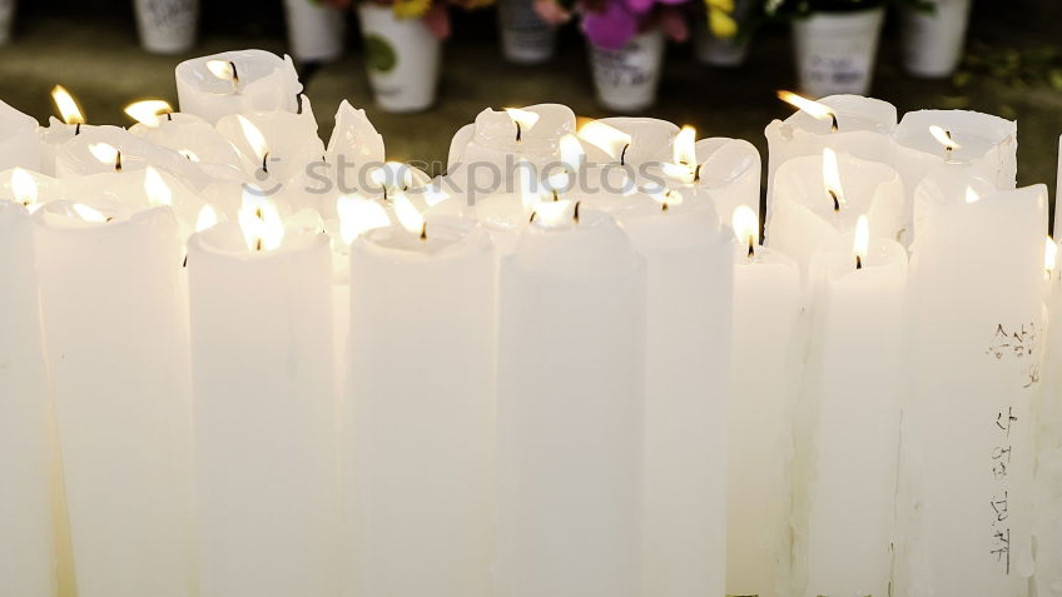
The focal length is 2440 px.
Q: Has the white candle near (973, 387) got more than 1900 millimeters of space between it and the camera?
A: no
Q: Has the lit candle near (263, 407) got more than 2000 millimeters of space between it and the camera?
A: no
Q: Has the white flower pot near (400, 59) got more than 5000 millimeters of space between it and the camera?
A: no
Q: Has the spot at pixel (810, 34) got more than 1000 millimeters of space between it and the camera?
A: yes
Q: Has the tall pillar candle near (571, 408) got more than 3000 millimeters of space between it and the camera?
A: no
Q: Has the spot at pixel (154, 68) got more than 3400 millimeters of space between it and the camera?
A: no
